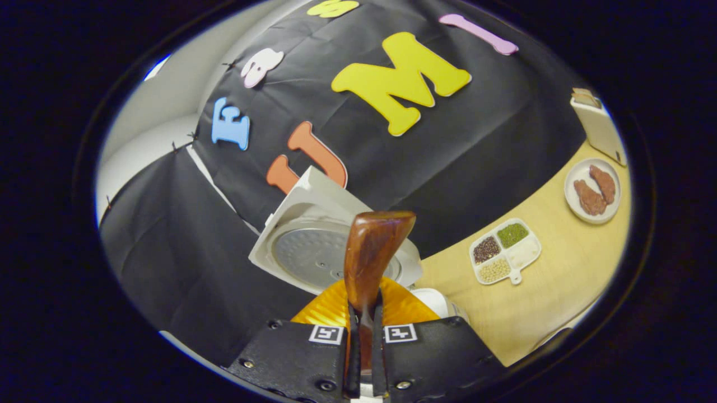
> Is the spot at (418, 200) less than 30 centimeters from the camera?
No.
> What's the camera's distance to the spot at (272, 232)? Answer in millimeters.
Roughly 206 millimeters.
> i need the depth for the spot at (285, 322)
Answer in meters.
Roughly 0.066 meters.
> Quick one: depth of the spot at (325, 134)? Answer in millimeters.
Roughly 531 millimeters.
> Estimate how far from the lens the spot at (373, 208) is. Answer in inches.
Roughly 23.5 inches.
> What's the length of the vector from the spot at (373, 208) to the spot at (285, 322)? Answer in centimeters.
Roughly 53.9 centimeters.
